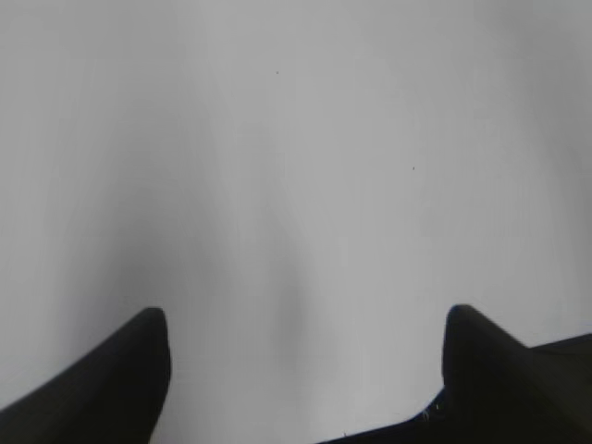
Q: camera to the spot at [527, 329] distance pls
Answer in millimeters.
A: 289
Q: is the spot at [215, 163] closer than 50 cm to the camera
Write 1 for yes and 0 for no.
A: 1
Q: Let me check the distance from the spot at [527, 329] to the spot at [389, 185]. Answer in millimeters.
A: 126
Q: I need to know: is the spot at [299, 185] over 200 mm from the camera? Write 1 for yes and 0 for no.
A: 1
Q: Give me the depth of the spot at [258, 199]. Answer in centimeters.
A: 31.4
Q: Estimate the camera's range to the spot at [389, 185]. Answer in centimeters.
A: 31.5
